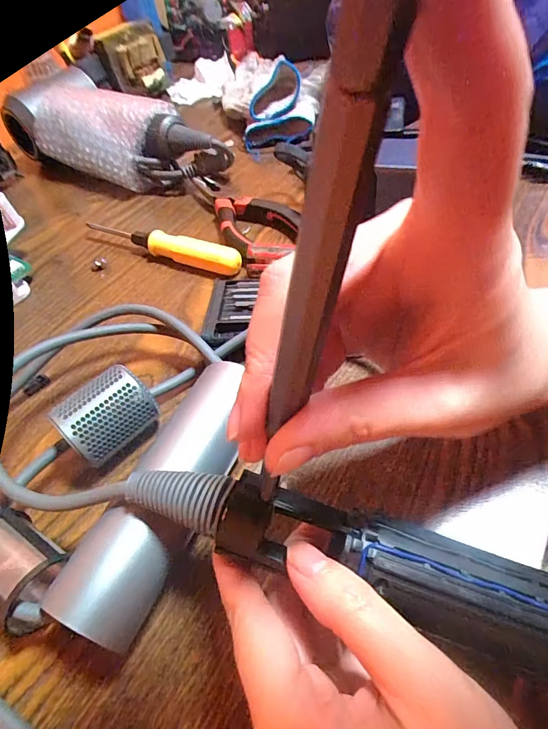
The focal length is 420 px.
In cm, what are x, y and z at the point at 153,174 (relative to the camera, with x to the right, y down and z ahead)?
(-11.7, -18.6, 41.1)

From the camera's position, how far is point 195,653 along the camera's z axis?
0.552 ft

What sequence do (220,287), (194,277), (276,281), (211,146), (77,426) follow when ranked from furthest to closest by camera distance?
(211,146) → (194,277) → (220,287) → (77,426) → (276,281)

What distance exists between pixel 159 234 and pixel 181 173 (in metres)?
0.105

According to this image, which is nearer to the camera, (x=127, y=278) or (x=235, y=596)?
(x=235, y=596)

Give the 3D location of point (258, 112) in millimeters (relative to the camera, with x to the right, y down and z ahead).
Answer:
(-17, -274, 457)

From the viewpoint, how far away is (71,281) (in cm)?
34.3

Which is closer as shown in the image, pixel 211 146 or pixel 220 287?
pixel 220 287

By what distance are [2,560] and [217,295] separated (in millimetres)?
190

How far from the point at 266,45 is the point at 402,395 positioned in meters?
0.869

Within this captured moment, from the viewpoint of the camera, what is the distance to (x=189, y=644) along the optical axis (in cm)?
17.0

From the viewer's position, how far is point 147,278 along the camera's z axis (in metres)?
0.334

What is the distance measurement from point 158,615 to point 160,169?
1.244 feet

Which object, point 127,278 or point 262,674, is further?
point 127,278

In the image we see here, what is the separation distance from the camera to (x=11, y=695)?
16.6 cm

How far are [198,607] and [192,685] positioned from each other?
2.7cm

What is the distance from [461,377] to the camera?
11.4 centimetres

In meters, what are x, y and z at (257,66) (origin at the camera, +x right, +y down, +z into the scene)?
(-0.021, -0.389, 0.548)

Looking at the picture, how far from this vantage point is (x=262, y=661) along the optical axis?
11.9 centimetres

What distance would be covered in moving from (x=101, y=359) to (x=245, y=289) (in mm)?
109

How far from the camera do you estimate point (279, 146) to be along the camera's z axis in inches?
17.69

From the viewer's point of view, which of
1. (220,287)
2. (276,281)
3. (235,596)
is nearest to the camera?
(276,281)

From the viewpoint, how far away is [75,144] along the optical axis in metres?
0.429
